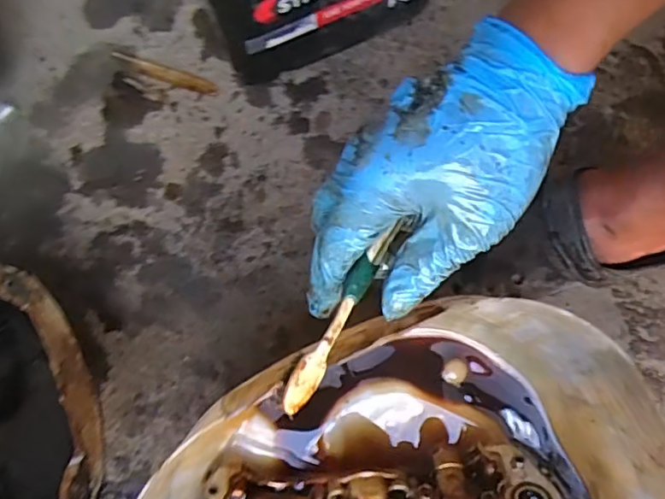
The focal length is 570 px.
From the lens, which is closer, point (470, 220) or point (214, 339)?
point (470, 220)

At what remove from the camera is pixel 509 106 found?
22.8 cm

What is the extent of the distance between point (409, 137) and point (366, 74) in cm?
32.8

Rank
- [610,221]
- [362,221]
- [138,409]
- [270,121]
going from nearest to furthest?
[362,221]
[610,221]
[138,409]
[270,121]

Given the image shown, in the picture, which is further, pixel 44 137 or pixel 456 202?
pixel 44 137

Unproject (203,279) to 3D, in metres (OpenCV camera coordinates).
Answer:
(-0.115, 0.027, 0.506)

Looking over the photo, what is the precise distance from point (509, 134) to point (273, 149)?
1.081 feet

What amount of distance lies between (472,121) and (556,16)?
0.052m

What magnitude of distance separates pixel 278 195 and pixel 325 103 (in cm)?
10.0

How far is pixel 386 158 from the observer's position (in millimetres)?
237

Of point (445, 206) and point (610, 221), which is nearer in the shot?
point (445, 206)

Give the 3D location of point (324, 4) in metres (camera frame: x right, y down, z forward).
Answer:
(-0.007, -0.204, 0.472)

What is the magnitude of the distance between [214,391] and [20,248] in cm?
21.3

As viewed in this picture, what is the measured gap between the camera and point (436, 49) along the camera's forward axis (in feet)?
1.809

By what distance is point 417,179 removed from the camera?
236 mm

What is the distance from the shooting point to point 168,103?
0.542m

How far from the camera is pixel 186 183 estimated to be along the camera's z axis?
0.525 meters

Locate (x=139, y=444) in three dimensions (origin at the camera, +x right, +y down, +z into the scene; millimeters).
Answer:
(-162, 164, 476)

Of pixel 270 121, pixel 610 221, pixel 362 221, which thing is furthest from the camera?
pixel 270 121

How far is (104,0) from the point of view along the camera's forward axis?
57.7cm

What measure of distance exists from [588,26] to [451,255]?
0.107 m

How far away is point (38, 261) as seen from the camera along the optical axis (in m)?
0.497

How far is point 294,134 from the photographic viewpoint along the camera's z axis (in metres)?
0.531
